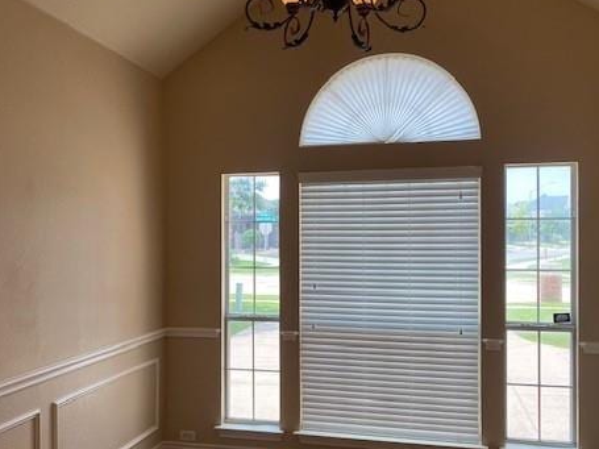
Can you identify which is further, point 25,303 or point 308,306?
point 308,306

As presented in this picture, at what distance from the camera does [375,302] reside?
3988 millimetres

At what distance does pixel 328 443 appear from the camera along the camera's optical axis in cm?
395

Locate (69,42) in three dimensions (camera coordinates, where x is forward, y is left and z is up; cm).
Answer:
(313, 133, 105)

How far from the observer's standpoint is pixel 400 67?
3.99 meters

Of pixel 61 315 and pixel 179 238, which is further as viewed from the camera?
pixel 179 238

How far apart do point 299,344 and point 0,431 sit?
82.6 inches

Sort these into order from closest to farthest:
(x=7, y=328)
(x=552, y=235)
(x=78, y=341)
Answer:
(x=7, y=328) < (x=78, y=341) < (x=552, y=235)

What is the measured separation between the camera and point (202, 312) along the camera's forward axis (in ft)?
13.8

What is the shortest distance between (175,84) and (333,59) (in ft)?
4.05

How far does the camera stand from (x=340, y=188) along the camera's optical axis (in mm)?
4041

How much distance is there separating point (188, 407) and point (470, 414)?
2062mm

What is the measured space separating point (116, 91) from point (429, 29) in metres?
2.18

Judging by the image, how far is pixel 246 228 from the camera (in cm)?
421

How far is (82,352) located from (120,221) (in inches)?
35.9

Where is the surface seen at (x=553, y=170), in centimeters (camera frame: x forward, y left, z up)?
(381, -170, 36)

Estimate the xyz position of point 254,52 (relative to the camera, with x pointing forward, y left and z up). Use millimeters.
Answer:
(4161, 340, 1294)

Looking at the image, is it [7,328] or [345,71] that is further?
[345,71]

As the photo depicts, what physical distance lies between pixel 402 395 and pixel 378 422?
0.26 m

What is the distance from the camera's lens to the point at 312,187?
408cm

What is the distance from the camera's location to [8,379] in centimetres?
259

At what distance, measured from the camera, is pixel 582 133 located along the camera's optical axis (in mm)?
3699

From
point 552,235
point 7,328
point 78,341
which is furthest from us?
point 552,235
